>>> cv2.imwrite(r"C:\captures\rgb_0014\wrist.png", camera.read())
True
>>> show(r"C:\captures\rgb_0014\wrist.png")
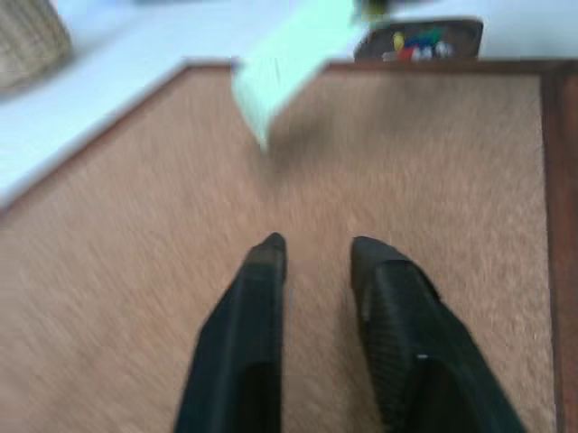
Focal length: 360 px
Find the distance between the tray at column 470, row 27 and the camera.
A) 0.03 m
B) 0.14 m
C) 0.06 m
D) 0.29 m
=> D)
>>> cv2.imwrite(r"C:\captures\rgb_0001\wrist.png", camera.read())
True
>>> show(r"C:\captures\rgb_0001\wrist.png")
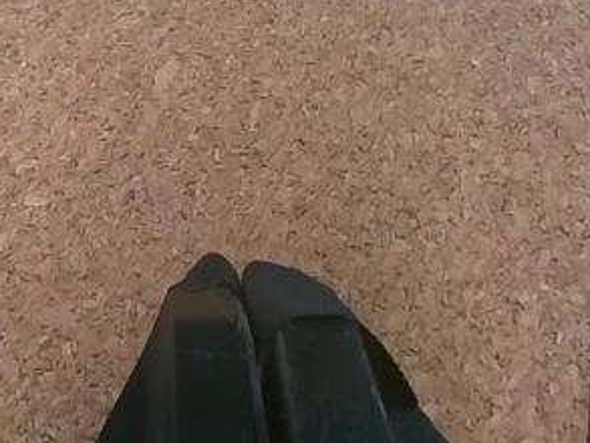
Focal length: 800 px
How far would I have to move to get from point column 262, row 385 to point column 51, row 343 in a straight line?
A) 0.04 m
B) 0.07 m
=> A)
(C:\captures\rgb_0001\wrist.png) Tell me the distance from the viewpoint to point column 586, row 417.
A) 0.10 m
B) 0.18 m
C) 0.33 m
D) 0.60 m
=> A)
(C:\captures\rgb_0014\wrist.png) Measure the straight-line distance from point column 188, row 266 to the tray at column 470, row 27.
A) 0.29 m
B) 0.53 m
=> A)
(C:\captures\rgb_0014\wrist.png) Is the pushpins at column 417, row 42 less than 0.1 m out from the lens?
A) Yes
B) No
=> B)
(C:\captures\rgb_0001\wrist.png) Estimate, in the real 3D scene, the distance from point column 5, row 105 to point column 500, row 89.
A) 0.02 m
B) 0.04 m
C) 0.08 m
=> C)
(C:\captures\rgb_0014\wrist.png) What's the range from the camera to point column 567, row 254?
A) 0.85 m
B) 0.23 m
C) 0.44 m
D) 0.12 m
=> D)
